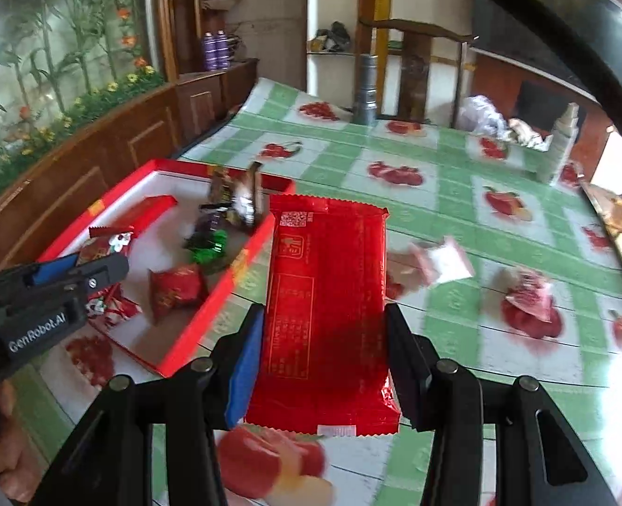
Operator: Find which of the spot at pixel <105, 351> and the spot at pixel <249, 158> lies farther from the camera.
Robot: the spot at pixel <249, 158>
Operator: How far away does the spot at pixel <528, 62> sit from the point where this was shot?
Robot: 87.0 cm
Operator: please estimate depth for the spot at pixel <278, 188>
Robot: 35.5 cm
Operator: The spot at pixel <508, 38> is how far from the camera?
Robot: 83.1 cm
